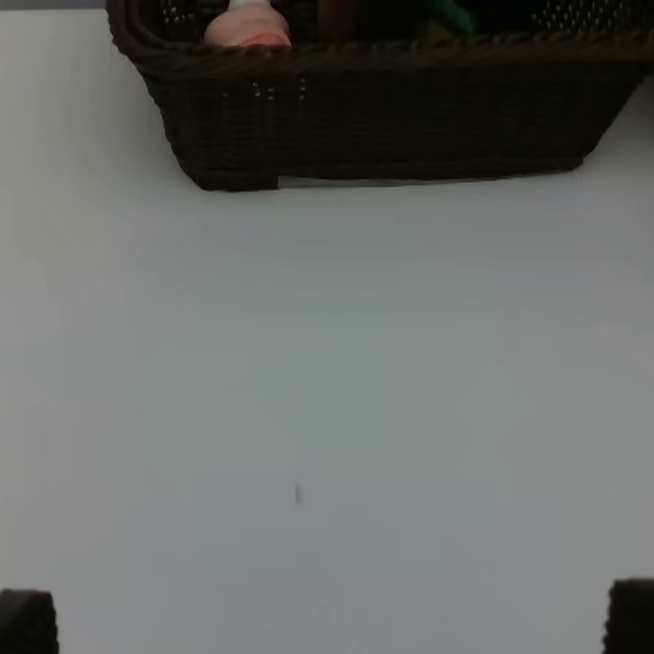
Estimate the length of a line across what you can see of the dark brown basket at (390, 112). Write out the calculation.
Physical size ≈ 25.6 cm
Opposite edges: (150, 95), (631, 95)
Size in pixels = 631 − 150 = 481 px
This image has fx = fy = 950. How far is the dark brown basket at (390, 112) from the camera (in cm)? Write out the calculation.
Distance from the camera = focal length × physical size / size in pixels = 950 × 25.6 / 481 = 50.6 cm
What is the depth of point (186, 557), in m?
0.418
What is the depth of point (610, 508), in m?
0.449
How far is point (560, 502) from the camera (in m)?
0.449
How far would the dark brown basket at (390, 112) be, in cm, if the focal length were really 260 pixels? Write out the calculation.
Distance from the camera = focal length × physical size / size in pixels = 260 × 25.6 / 481 = 13.8 cm
